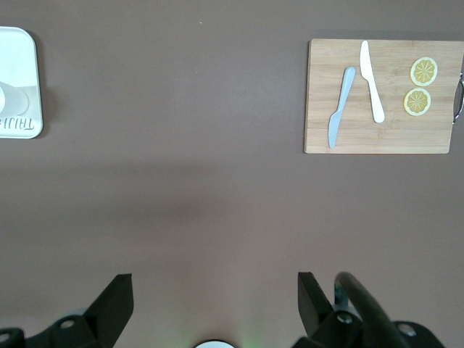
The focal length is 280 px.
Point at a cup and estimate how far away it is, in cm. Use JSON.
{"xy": [13, 99], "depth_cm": 54.5}
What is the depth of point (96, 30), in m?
0.572
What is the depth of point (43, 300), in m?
0.679
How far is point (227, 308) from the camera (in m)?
0.699
